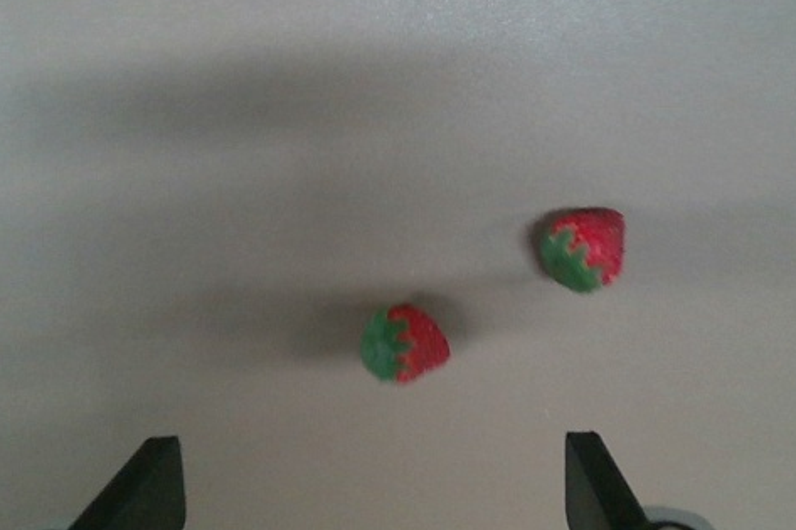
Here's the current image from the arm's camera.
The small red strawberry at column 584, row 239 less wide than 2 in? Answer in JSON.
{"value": true}
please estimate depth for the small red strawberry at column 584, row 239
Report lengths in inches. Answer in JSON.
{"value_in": 9.6}
